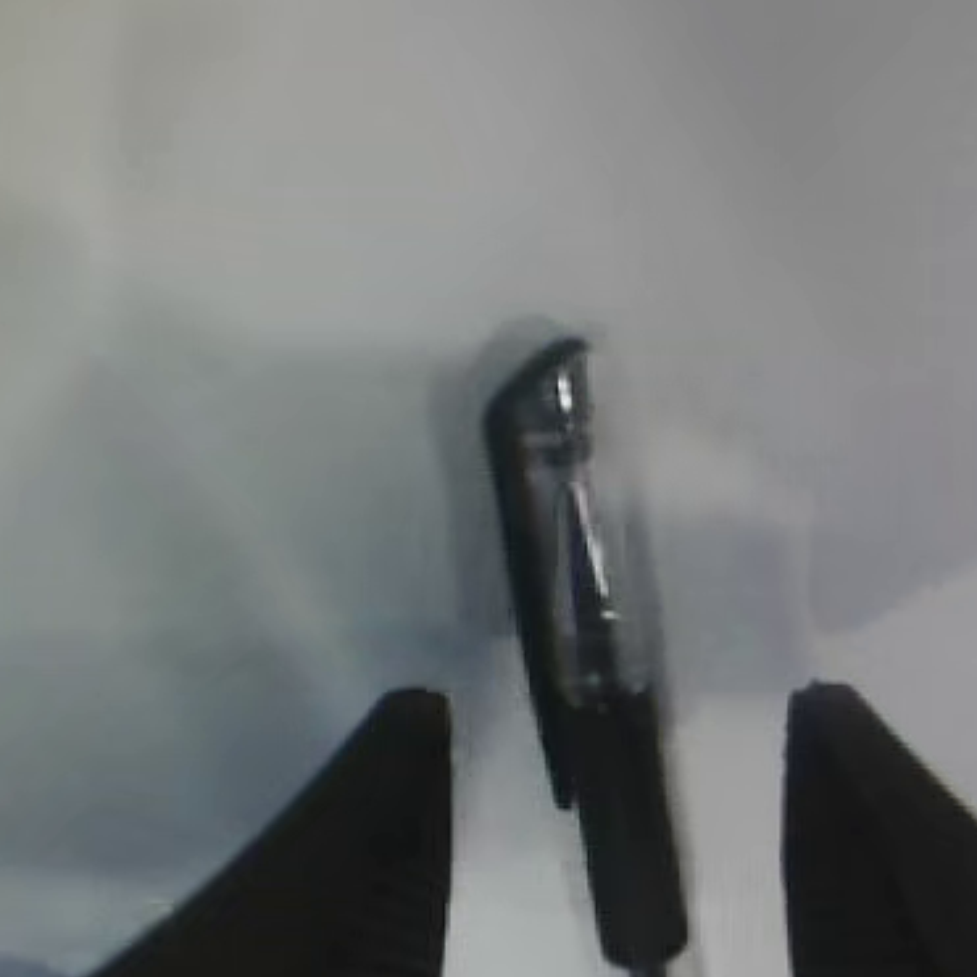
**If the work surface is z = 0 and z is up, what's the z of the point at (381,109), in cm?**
0.0

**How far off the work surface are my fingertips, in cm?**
2.1

